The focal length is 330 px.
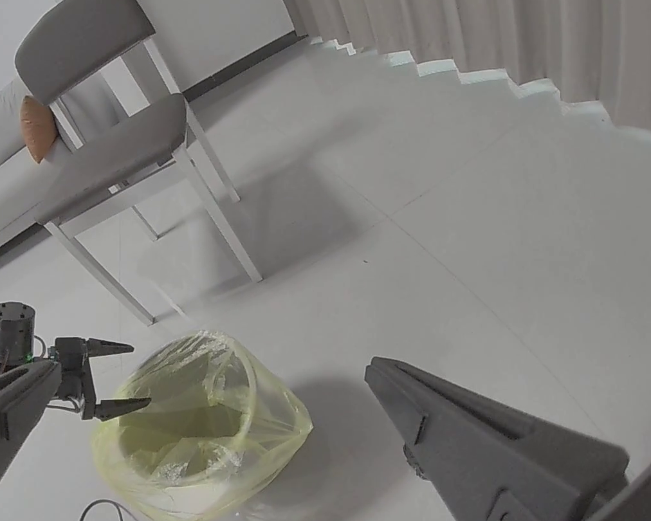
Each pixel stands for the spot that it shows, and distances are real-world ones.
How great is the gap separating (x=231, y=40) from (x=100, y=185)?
1.995 metres

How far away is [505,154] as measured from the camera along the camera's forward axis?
2.952 ft

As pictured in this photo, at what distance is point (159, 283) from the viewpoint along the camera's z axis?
37.12 inches

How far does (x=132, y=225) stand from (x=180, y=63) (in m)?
1.370

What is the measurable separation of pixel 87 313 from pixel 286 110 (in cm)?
120.0

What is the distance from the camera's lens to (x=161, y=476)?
0.351m

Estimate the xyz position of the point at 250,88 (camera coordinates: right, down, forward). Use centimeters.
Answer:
(-40.7, -103.3, 181.4)

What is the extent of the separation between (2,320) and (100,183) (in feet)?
1.094

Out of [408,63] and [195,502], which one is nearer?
[195,502]

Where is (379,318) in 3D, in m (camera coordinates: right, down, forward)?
(0.113, 0.118, 0.720)

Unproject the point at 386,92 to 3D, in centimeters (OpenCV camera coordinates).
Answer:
(28.3, -66.3, 129.5)

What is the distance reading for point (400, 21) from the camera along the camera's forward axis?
131.5cm

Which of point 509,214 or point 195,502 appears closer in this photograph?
point 195,502

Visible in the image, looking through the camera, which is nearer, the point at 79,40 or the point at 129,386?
the point at 129,386

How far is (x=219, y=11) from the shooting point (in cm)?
176.7

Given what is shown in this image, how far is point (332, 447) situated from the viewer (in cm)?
57.8

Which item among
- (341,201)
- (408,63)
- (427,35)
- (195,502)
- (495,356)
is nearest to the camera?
(195,502)

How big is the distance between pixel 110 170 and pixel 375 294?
1.988 ft

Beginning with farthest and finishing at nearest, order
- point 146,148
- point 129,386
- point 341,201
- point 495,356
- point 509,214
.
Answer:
point 341,201
point 509,214
point 495,356
point 146,148
point 129,386

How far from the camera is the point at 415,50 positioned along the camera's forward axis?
4.274ft

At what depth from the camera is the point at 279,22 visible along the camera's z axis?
202.2cm

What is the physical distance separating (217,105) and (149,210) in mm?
942

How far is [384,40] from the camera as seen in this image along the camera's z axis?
1436 millimetres
